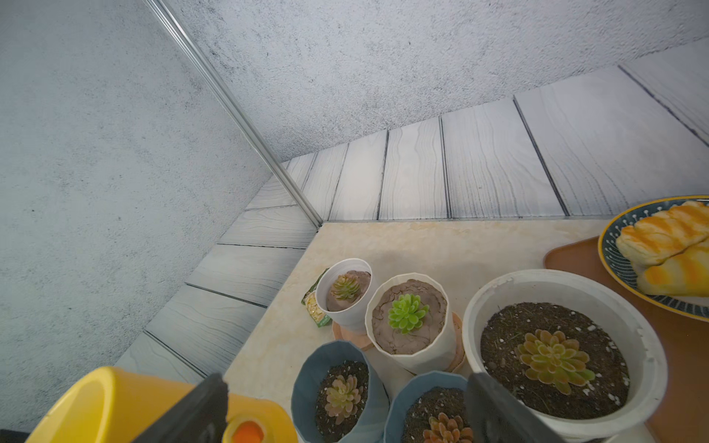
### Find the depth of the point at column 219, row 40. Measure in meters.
Roughly 0.644 m.

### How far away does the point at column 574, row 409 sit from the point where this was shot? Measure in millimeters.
Roughly 252 mm from the viewpoint.

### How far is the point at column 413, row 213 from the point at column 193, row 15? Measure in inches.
About 29.4 in apart.

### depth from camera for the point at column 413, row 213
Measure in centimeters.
That's 71.3 cm.

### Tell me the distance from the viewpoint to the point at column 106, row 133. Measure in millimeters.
About 552 mm from the camera.

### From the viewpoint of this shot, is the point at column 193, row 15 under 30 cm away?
no

